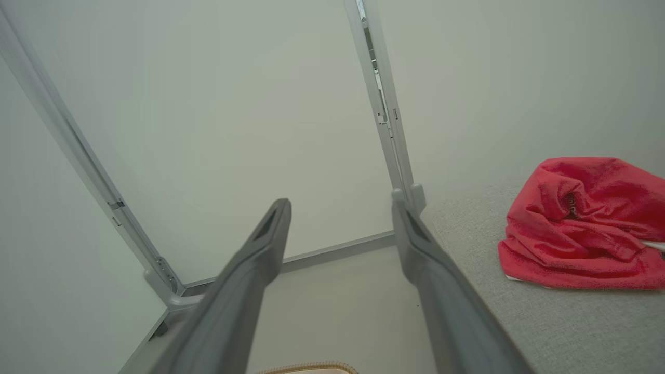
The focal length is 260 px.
**Question:** In terms of depth, which comes first from the camera: point (309, 186) or point (369, 342)?
**Answer:** point (369, 342)

**Question:** In terms of depth, which comes first from the camera: point (500, 289) or point (155, 220)?
**Answer:** point (500, 289)

**Question:** how far away is point (369, 342) from point (500, 289)
[mm]
**Answer:** 479

**Question:** Give the 3D distance separating point (405, 79) and point (155, 220). [mm]
**Answer:** 1030

